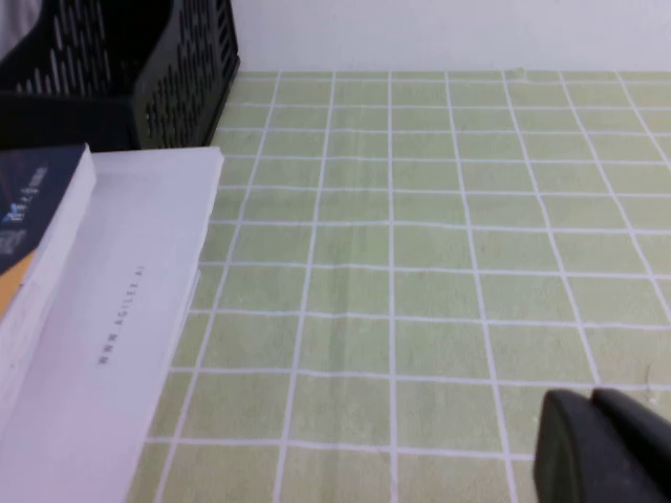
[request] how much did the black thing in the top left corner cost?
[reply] the photo doesn't show its price, so i can't tell.
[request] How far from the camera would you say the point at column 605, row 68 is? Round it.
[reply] approx. 0.53m
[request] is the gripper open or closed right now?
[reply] i can't tell, since only a dark part at the bottom right corner is in view.
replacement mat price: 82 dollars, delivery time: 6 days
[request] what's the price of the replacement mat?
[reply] 82 dollars
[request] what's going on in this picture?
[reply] it's a view of a green surface with a white grid, with a white panel with lettering on the left, a black object in the top left and a dark part poking in at the bottom right.
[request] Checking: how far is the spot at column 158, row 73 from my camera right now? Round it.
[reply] approx. 0.33m
